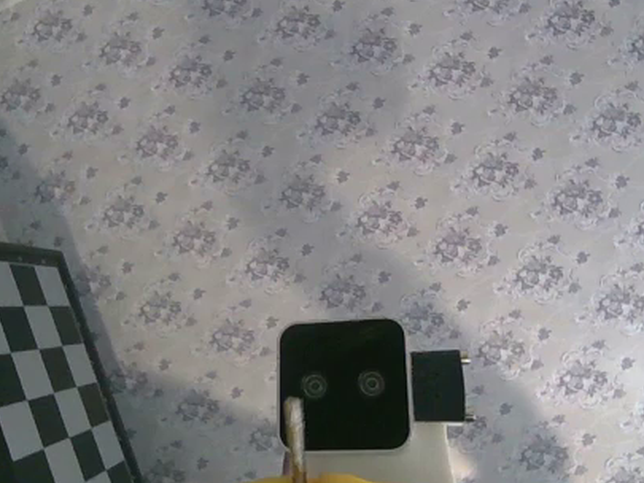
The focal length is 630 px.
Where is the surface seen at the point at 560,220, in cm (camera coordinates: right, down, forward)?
(24.4, -2.1, 64.9)

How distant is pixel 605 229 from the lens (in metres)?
0.644

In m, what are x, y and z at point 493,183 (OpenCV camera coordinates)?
(0.178, -0.059, 0.658)

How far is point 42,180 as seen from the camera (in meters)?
0.704

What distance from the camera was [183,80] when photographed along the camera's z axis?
69.8 cm

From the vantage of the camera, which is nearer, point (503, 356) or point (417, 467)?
point (417, 467)

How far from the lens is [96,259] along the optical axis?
69.2 cm

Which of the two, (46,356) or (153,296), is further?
(153,296)

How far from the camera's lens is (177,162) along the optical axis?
69.2 centimetres

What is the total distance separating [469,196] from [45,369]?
44.3 cm

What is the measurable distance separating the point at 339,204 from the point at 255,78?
0.167 meters

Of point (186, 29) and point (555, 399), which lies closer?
point (555, 399)

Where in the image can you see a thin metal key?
[294,442]

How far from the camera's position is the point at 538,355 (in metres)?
0.642

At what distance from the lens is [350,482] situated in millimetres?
85

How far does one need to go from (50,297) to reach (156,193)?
0.176 meters

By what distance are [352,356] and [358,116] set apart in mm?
508

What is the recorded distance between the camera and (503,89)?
66.4cm
